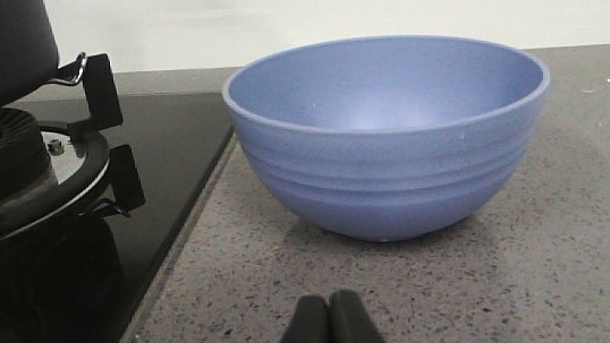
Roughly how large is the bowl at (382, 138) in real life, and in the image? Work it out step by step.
Actual span ≈ 12.1 cm
Edge pixels: (240, 144), (531, 132)
Span in the image = √((531 - 240)² + (144 - 132)²) = 291 px
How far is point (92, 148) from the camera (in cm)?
35.6
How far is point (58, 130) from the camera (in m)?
0.39
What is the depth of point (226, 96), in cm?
24.3
